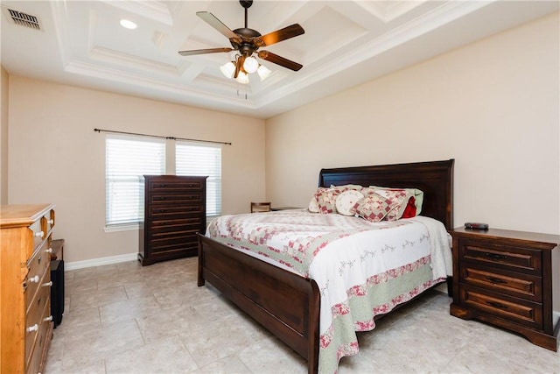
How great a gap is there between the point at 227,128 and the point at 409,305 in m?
4.27

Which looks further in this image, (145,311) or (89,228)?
(89,228)

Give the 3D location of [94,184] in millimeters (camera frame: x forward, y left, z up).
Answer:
(4027, 2802, 40)

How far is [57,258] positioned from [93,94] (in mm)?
2509

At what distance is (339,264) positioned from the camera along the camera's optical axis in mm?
1678

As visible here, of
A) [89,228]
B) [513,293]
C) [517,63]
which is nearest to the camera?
[513,293]

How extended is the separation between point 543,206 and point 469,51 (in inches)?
65.9

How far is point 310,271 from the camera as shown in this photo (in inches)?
64.7

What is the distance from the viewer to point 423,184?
3.06 metres

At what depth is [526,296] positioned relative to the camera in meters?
2.04

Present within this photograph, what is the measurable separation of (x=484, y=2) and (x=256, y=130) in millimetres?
4215

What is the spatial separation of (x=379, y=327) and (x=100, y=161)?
14.1 feet

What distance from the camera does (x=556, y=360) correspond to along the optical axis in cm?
180

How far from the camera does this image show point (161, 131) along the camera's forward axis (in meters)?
4.57

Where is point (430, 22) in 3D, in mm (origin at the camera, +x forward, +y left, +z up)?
(2498, -1418, 1545)

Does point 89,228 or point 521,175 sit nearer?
point 521,175

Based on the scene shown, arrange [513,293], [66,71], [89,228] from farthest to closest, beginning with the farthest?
[89,228]
[66,71]
[513,293]

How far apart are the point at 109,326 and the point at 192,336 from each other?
78 cm

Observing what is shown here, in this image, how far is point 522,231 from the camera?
7.83ft

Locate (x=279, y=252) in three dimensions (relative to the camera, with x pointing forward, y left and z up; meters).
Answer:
(1.97, 0.00, -0.49)

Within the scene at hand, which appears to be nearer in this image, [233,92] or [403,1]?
[403,1]

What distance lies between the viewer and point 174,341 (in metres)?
2.07

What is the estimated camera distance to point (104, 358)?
6.14ft
